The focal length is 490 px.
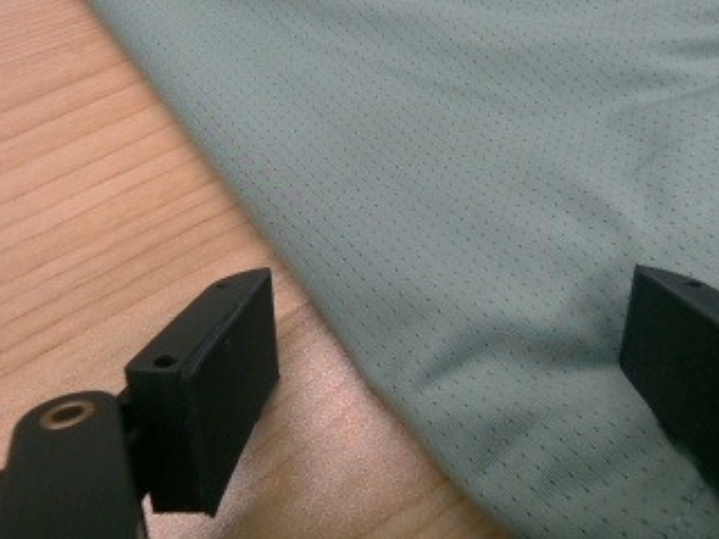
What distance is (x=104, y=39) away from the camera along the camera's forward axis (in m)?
0.15

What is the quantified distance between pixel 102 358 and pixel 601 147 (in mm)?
121

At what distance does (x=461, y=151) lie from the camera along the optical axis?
0.11m

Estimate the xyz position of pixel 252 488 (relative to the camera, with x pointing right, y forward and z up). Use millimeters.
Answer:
(-20, 93, -41)

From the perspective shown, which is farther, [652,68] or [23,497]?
[652,68]

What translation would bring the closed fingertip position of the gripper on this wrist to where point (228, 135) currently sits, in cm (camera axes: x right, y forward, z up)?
(-5.0, 0.4, 3.8)

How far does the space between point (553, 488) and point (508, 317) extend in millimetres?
30

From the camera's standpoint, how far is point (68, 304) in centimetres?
11.2

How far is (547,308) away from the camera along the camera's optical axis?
0.09m

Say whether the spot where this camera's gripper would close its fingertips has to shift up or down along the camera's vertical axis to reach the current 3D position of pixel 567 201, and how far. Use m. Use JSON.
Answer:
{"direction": "up", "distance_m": 0.021}

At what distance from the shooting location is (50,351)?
0.352ft

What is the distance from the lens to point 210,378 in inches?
2.65

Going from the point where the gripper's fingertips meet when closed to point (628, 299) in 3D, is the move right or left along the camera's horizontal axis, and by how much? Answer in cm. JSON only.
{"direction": "right", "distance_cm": 3.3}

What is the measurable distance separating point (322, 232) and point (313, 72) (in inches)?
1.99

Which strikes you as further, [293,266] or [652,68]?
[652,68]

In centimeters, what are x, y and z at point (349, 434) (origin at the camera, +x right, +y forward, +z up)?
(-0.2, 9.7, -3.3)

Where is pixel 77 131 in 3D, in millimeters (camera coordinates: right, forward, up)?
(-75, 135, 37)

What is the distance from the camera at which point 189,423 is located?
6.4 cm

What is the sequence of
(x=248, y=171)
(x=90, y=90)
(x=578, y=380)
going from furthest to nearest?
(x=90, y=90), (x=248, y=171), (x=578, y=380)

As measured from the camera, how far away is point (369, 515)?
0.09 m

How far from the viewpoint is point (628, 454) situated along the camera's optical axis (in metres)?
0.08

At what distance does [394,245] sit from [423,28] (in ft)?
0.24

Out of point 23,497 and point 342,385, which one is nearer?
point 23,497

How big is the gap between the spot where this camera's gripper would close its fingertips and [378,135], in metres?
0.04

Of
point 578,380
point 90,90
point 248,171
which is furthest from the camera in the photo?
point 90,90

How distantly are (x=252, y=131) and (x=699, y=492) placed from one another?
0.367 ft
